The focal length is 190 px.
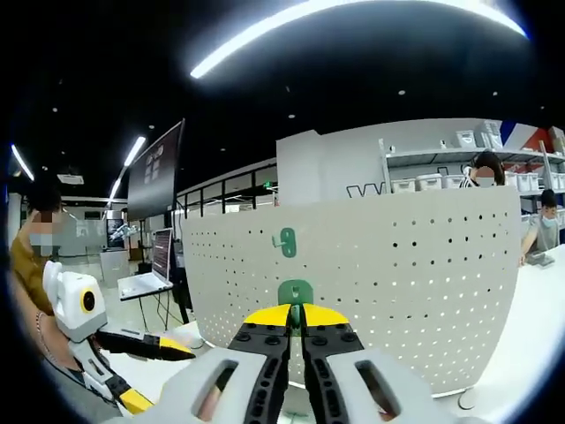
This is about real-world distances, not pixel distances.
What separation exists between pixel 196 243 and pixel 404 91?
275.4 cm

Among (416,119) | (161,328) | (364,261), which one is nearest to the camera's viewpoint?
(364,261)

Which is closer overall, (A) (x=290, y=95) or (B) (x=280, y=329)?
(B) (x=280, y=329)

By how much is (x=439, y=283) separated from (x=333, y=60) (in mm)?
2187

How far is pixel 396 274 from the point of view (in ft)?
0.677

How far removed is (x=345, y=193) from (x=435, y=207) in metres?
2.598

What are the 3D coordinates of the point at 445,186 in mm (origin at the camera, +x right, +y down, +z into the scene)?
(1673, -335, 1529)

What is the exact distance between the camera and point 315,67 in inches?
61.90

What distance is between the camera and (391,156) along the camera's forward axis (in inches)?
72.89

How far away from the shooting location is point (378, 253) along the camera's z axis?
22.0cm

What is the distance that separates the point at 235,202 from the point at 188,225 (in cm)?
415.8

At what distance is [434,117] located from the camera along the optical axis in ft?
6.698

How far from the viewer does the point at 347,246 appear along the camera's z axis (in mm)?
241

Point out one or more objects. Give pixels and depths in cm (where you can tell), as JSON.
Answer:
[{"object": "laptop", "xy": [146, 281], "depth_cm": 64.4}, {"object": "person", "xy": [35, 256]}, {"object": "board", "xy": [397, 265], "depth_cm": 20.7}, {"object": "mounted hook", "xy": [285, 241], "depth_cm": 28.7}]

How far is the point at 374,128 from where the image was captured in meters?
2.456

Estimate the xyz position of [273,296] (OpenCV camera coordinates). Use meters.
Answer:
(-0.034, 0.135, 0.299)

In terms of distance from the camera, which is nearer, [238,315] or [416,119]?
[238,315]

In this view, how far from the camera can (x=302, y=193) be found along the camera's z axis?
283.7 centimetres
